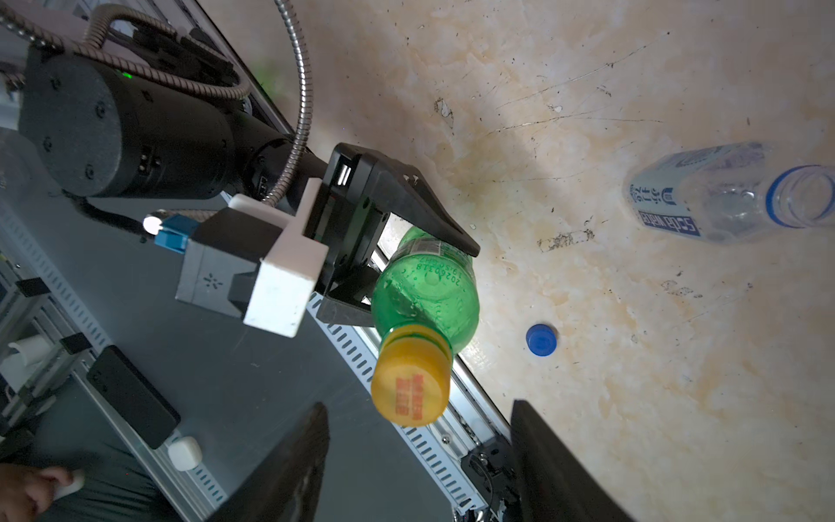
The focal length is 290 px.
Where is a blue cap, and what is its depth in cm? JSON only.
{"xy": [541, 339], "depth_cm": 33.5}
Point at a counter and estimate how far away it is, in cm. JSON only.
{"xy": [586, 90], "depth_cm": 29.6}
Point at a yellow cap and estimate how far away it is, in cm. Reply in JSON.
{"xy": [411, 383], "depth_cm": 10.3}
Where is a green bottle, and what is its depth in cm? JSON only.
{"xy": [425, 290], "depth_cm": 15.0}
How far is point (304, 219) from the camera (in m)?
0.139
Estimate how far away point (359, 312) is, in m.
0.194
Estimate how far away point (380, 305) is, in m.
0.158
